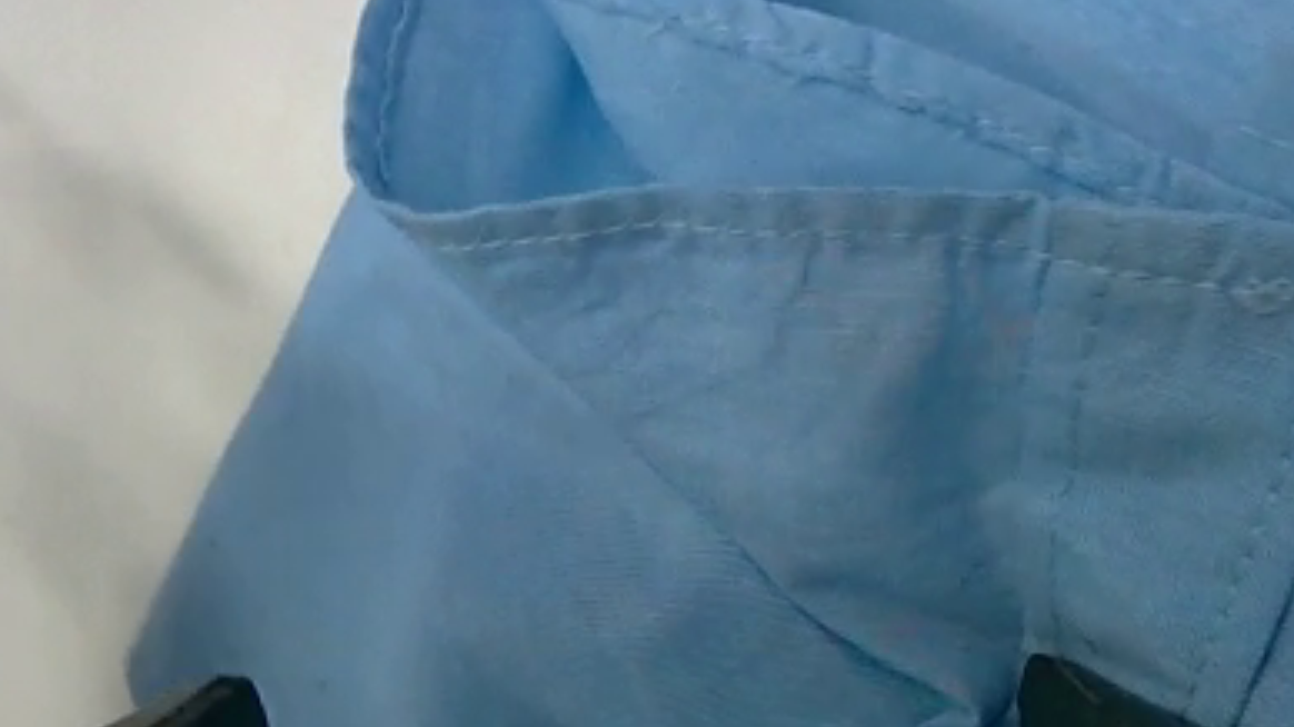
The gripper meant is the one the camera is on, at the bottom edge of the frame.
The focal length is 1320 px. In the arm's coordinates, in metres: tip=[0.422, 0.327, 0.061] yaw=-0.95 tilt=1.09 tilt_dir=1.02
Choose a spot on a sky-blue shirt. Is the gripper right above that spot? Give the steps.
Sky-blue shirt: pixel (878, 291)
Where the gripper would land: (704, 695)
Error right in the picture ~ 0.028 m
Error up in the picture ~ 0.044 m
Picture right, in the arm's axes = (cos(yaw), sin(yaw)) = (cos(-0.95), sin(-0.95)) = (0.582, -0.813)
Picture up, in the arm's axes = (-sin(yaw), cos(yaw)) = (0.813, 0.582)
Move = error right * picture right + error up * picture up = 0.028 * (0.582, -0.813) + 0.044 * (0.813, 0.582) = (0.052, 0.003) m
Target = tip + move = (0.422, 0.327) + (0.052, 0.003) = (0.474, 0.330) m
Distance to move = sqrt(0.052**2 + 0.003**2) = 0.052 m
Lined up (within 0.02 m)? 0.052 >= 0.02, so no
